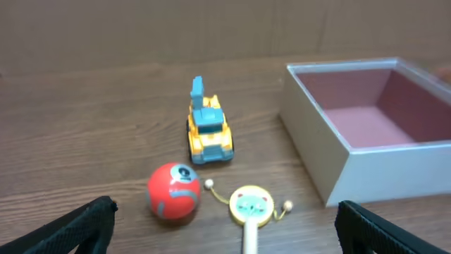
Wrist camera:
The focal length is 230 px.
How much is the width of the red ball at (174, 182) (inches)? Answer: around 2.1 in
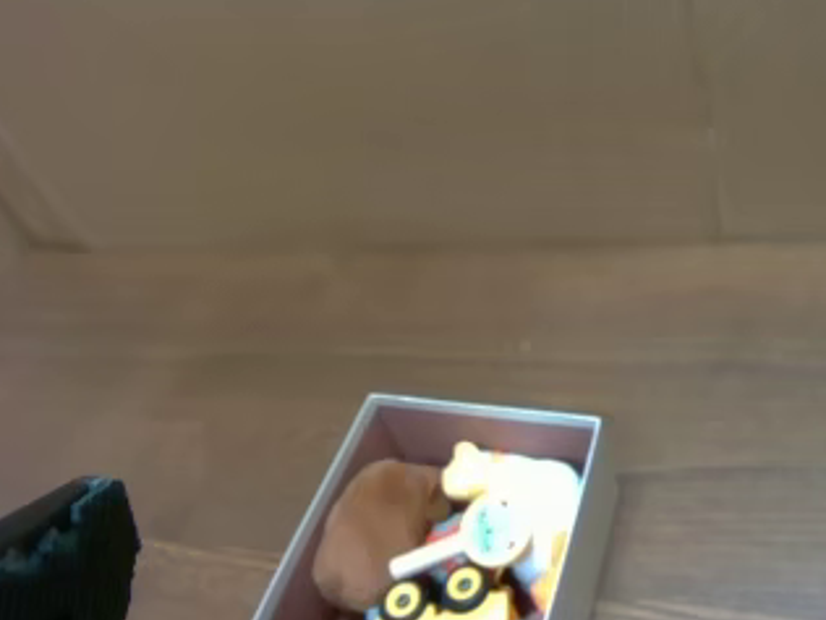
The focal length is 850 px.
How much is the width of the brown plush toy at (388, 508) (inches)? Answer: around 2.3 in
